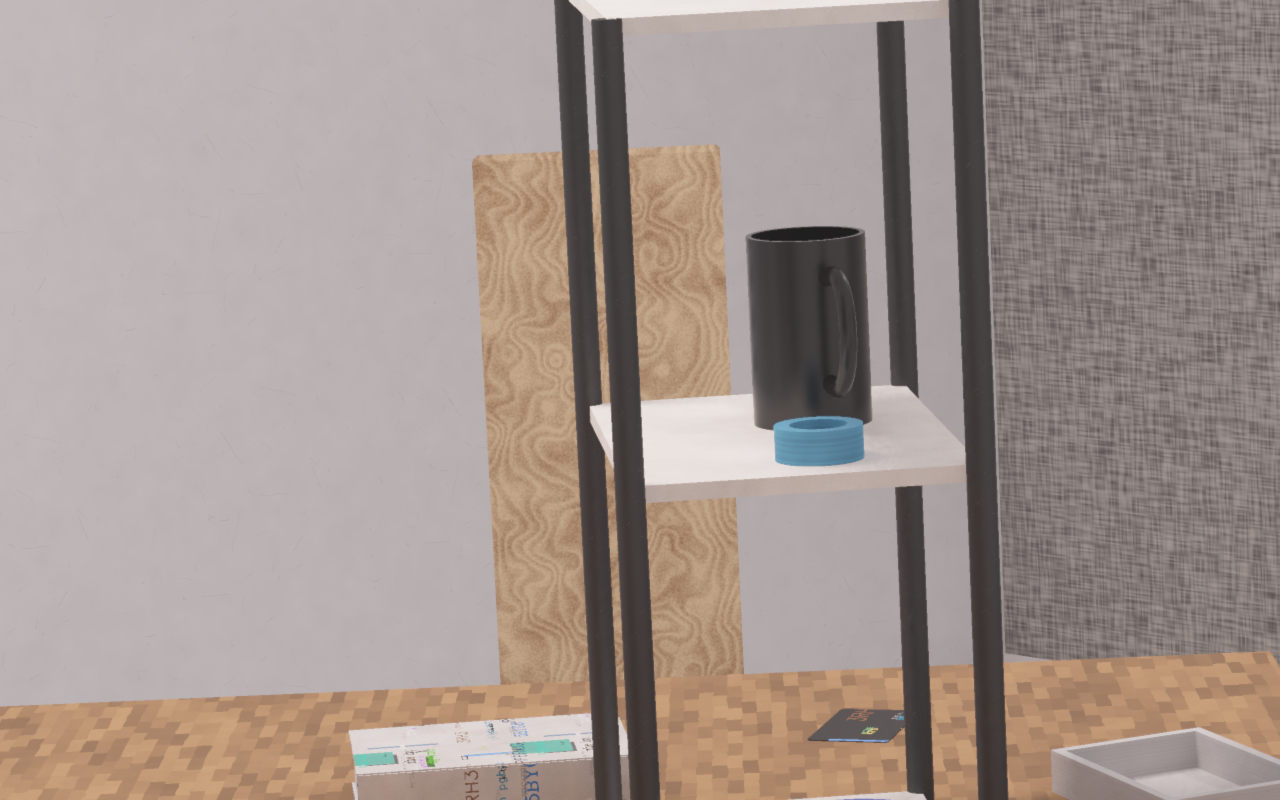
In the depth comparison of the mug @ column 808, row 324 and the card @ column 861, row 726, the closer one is the mug.
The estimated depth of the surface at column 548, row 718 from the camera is 2.85 m.
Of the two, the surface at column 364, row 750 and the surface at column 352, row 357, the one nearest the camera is the surface at column 364, row 750.
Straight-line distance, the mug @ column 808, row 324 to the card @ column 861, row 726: 0.48 m.
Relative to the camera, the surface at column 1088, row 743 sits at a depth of 2.86 m.
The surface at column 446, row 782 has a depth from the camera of 2.74 m.
